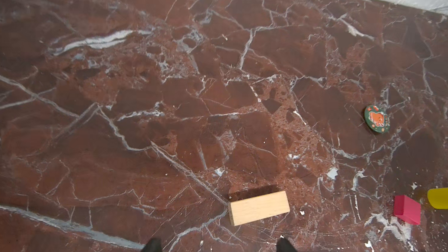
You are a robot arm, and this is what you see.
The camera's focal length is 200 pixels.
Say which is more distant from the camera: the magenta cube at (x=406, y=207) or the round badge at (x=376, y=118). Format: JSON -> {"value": "round badge"}
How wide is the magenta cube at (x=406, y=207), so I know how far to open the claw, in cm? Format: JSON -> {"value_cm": 3.7}
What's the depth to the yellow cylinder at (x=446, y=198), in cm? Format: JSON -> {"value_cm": 31.1}
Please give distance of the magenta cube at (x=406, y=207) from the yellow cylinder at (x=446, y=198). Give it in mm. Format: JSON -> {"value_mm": 74}
